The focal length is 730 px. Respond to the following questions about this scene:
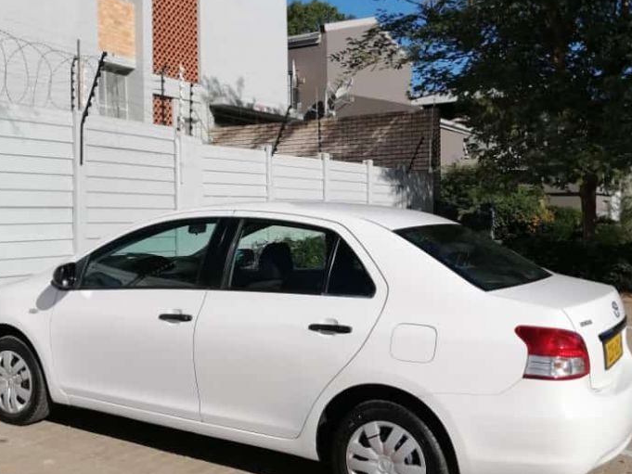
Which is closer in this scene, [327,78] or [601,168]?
[601,168]

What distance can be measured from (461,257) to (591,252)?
966cm

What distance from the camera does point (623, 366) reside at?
13.2ft

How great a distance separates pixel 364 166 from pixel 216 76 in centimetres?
630

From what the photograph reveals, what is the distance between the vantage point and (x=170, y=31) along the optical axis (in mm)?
17285

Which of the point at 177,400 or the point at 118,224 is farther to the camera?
the point at 118,224

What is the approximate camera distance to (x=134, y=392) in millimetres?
4537

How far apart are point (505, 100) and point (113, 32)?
27.5ft

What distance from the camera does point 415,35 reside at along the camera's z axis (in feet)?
44.4

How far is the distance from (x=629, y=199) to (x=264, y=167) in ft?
41.7

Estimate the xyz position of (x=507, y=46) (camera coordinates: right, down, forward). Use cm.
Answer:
(333, -332, 1293)

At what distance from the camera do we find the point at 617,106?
11.0 m

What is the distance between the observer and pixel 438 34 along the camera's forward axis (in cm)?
1332

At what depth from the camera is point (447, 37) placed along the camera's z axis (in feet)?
43.5

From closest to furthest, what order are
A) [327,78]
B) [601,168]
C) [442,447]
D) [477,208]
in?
[442,447], [601,168], [477,208], [327,78]

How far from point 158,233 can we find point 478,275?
2086mm

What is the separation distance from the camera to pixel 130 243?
4.83 meters

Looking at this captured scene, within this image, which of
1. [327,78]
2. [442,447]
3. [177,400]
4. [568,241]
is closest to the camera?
[442,447]

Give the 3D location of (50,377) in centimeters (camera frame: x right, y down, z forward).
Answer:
(-181, 96, 493)

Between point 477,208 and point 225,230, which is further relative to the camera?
point 477,208

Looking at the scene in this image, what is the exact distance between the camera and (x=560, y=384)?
11.2 ft

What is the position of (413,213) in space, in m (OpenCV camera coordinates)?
(0.62, -0.15, 4.67)

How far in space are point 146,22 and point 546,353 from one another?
14.7 m
